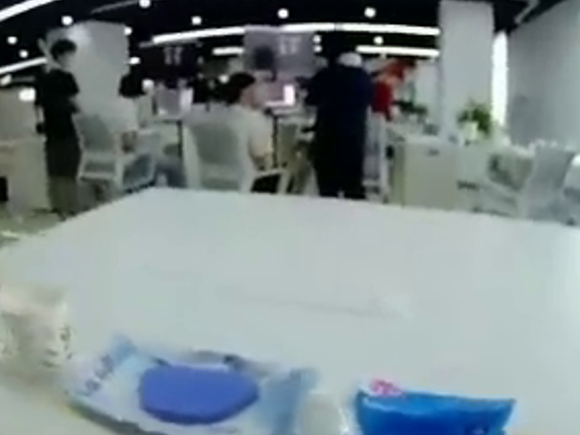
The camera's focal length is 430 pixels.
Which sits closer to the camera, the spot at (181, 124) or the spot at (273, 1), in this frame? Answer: The spot at (181, 124)
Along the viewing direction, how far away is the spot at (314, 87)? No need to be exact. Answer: 264 cm
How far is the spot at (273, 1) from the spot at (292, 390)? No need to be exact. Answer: 608 cm
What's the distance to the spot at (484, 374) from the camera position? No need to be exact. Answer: 40 cm
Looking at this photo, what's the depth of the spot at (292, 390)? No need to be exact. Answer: 33 cm
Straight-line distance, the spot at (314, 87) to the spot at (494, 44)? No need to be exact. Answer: 398 cm
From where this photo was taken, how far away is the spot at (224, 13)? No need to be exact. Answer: 567 cm
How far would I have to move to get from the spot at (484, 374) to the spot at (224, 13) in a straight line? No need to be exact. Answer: 620 cm
